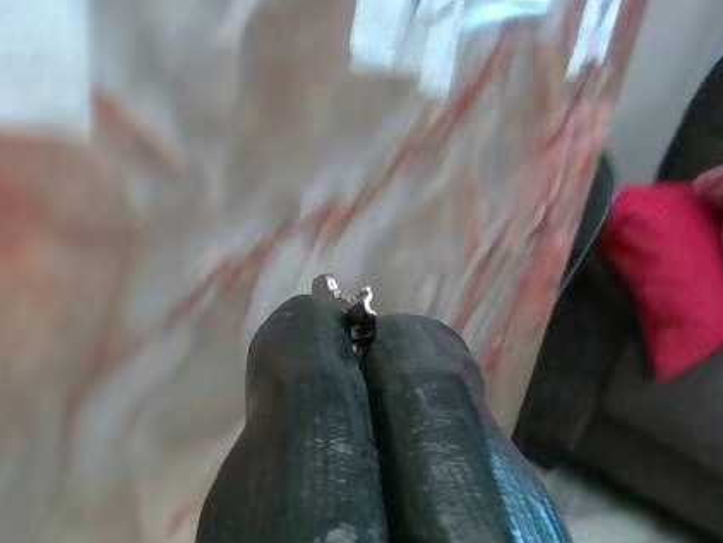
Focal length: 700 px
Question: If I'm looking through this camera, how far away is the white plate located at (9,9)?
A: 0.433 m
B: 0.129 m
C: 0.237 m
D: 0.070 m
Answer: B

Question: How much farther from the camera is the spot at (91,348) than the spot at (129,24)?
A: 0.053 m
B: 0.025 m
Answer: B

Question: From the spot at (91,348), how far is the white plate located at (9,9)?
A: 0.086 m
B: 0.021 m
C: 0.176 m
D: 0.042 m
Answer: A

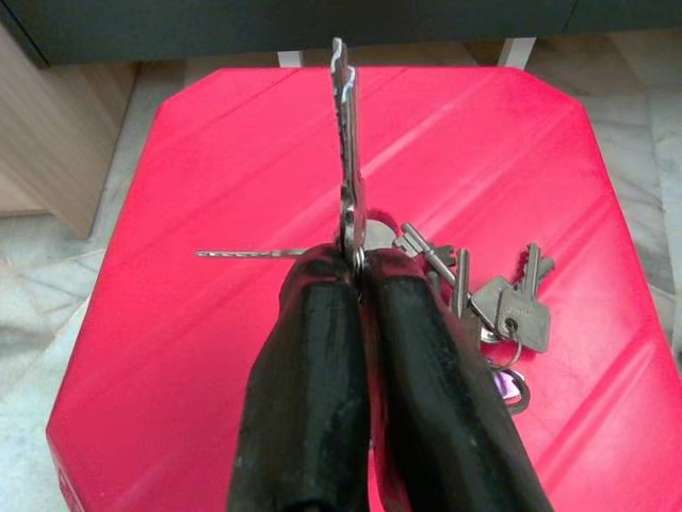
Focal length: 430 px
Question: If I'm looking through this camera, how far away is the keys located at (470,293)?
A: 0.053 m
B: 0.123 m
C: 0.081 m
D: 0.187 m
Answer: D

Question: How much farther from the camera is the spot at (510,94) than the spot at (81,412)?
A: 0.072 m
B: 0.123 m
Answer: A

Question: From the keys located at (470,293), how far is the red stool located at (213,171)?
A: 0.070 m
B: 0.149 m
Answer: B

